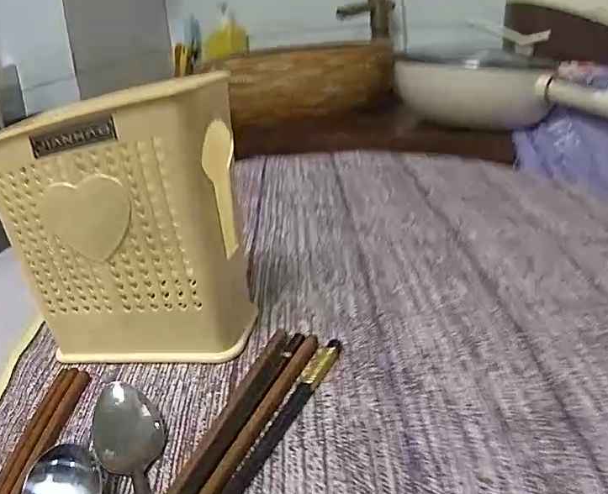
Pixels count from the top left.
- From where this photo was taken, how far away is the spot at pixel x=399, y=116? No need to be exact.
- ~37 inches
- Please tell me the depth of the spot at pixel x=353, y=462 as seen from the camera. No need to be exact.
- ~8 inches
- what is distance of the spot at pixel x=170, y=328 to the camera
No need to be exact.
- ~11 inches
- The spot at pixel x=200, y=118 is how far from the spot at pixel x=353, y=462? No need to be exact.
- ~7 inches
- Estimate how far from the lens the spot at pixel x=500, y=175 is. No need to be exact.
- ~23 inches
